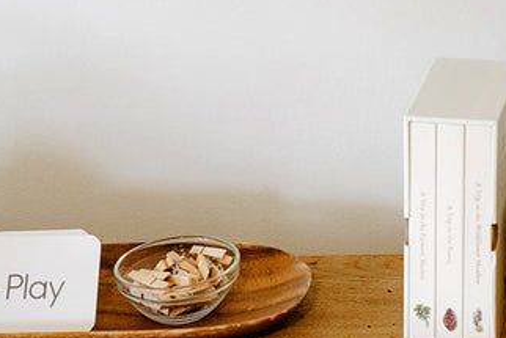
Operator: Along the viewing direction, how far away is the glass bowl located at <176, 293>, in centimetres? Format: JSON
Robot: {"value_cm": 121.1}
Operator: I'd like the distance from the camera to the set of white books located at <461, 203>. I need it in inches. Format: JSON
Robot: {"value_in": 46.8}
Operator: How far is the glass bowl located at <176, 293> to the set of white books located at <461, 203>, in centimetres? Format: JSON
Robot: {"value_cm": 20.2}
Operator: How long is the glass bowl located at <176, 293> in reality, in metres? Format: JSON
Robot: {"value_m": 0.084}
